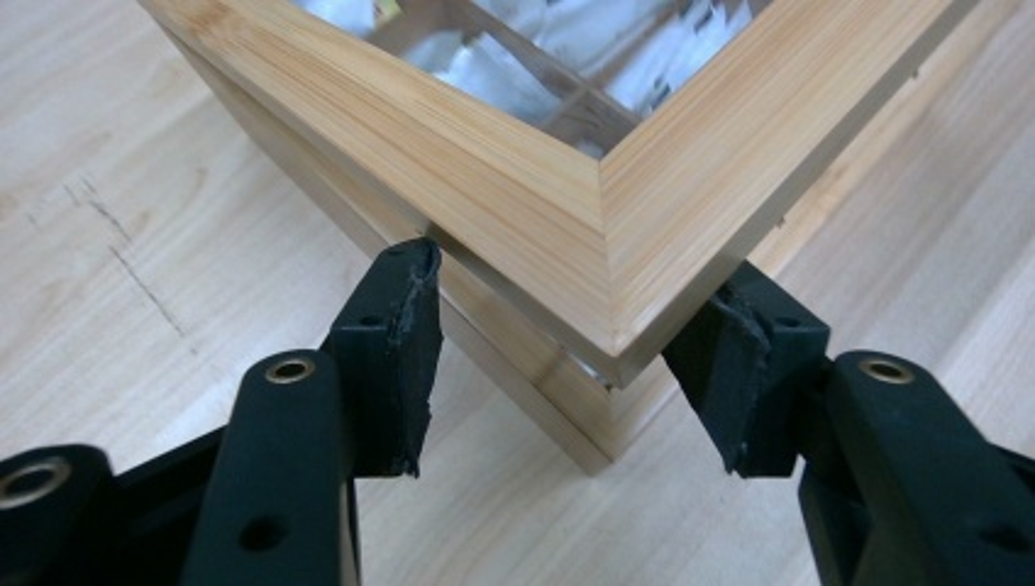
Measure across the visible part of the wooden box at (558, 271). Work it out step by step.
Actual size ≈ 12.4 cm
Edge pixels: (558, 67), (558, 438)
Size in the image = 438 - 67 = 371 px
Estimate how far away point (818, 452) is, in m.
0.074
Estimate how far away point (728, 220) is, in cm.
8.5
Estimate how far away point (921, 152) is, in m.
0.236
